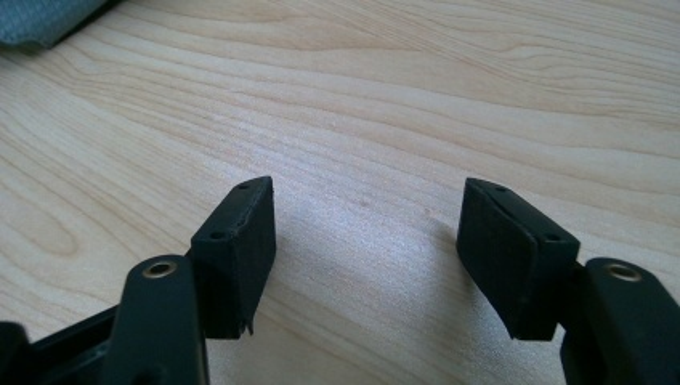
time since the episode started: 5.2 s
Prompt: distance camera the surface at [448, 230]
Answer in cm.
Response: 11.1cm

Prompt: Which is further into the scene, the surface at [445, 344] or the surface at [89, 111]?
Response: the surface at [89, 111]

Prompt: Less than 21cm from the camera: is that where the surface at [127, 100] is?
Response: yes

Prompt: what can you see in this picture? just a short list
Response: black gripper jaws, wood-grain tabletop, bluish-green fabric-like item

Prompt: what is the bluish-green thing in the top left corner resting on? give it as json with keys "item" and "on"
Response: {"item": "bluish-green thing", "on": "wood-grain tabletop"}

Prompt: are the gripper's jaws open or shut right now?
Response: the jaws are open, with a gap between them.

Prompt: Between the cloth located at [39, 20] and the surface at [655, 281], what's closest to the camera?
Response: the surface at [655, 281]

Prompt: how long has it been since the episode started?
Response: it's been 5.2 s since the episode started.

